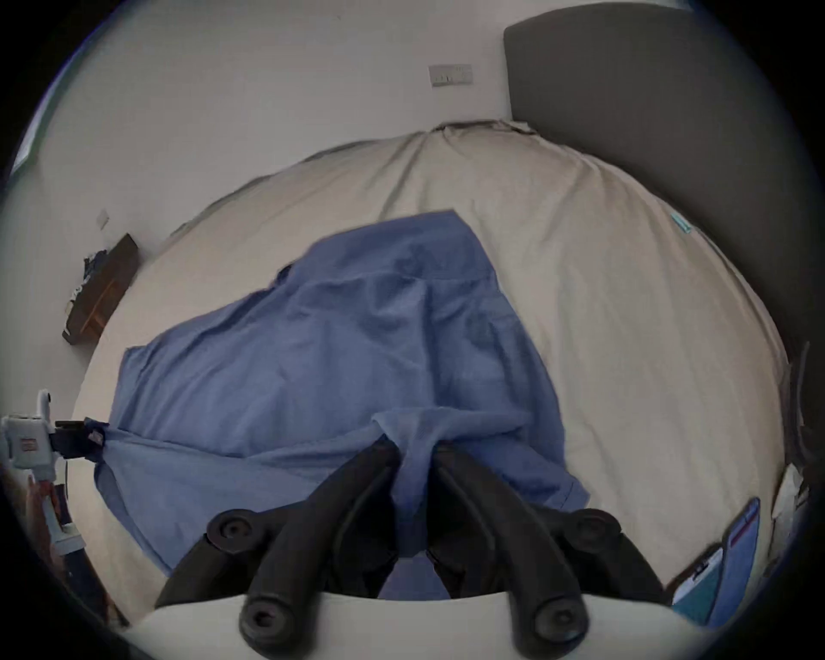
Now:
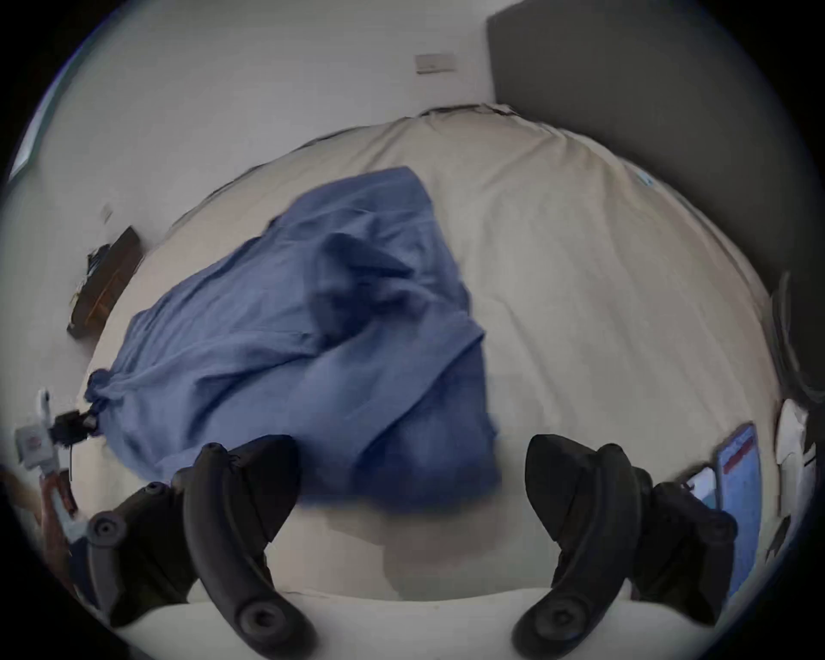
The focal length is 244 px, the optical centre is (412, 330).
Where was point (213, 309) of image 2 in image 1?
[217, 385]
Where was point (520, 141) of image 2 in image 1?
[556, 172]
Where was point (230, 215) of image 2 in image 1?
[230, 239]
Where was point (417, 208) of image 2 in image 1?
[479, 276]
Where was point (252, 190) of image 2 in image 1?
[255, 209]
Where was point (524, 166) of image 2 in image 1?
[573, 210]
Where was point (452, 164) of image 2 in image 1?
[495, 202]
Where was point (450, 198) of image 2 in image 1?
[509, 257]
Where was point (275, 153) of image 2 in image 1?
[279, 165]
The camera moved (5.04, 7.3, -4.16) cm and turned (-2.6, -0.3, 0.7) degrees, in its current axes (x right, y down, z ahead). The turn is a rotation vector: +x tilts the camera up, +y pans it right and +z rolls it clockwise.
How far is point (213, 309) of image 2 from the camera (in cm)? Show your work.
Match in image 1: (217, 385)
Lens distortion: too large to triangulate
Estimated depth: about 23.1 cm
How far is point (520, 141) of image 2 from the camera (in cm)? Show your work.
Match in image 1: (556, 172)
Lens distortion: too large to triangulate
Estimated depth: about 38.5 cm
